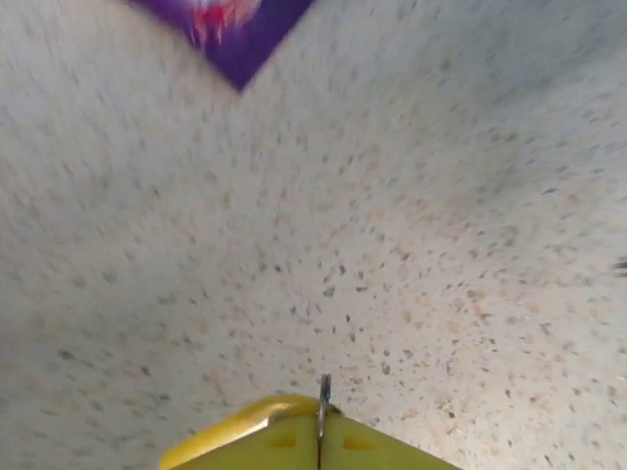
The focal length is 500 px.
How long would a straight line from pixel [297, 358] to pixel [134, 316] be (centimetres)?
6.2 centimetres
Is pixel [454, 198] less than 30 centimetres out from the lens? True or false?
True
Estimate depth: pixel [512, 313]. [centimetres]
18.3 centimetres
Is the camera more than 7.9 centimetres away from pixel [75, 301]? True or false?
True
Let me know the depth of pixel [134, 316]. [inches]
7.1 inches
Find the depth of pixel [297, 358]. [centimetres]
17.7 centimetres
